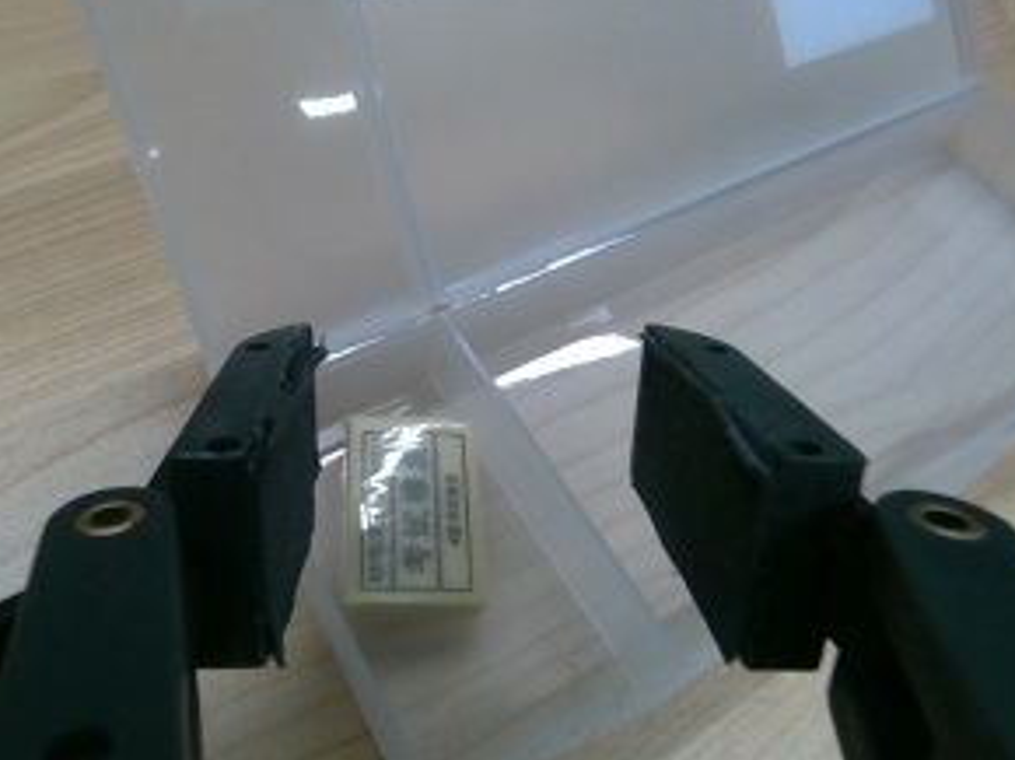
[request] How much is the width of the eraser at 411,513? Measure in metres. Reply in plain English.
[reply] The real-world width of the eraser at 411,513 is close to 0.023 m.
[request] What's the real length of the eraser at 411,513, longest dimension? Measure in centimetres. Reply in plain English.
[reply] Based on the photo, the length of the eraser at 411,513 is estimated at 3.3 cm.
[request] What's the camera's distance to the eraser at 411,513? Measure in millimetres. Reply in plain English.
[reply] The eraser at 411,513 lies at roughly 126 mm from the camera.
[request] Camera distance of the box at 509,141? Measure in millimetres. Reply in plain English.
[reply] The estimated depth of the box at 509,141 from the camera is 143 mm.
